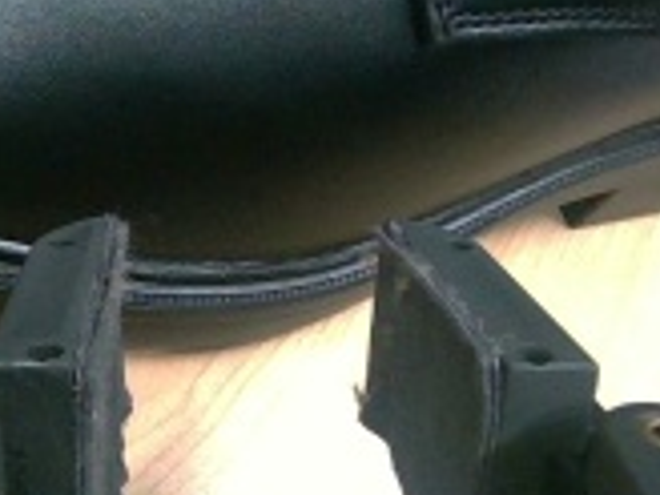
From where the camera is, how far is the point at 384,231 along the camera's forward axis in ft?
0.343

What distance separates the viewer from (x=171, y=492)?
132 mm

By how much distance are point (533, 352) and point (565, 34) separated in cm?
8.0

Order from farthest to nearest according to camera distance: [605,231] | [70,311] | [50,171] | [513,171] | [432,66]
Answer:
[605,231] > [513,171] > [432,66] > [50,171] > [70,311]

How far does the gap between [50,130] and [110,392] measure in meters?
0.043

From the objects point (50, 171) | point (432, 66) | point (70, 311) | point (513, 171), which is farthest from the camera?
point (513, 171)

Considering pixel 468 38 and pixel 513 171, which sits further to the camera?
pixel 513 171

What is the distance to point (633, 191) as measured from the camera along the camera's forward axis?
0.197 m

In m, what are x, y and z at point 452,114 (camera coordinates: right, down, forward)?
(0.018, -0.021, 0.142)

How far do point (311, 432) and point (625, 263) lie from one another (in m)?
0.093

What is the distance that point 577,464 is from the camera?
0.264 feet

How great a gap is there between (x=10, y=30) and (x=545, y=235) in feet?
0.428

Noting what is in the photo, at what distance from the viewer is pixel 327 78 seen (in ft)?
0.418

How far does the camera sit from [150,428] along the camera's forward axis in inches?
5.36

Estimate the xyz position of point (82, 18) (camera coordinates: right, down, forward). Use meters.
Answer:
(-0.032, -0.030, 0.111)

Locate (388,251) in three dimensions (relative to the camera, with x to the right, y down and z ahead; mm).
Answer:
(6, 0, 102)

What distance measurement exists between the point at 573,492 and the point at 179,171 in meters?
0.068

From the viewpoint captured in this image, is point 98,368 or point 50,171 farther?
point 50,171

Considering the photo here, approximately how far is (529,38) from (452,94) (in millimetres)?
15

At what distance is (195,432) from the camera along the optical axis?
139 millimetres

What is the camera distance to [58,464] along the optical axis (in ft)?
0.234

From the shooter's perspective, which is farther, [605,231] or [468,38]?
[605,231]

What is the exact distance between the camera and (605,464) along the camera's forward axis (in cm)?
7.4
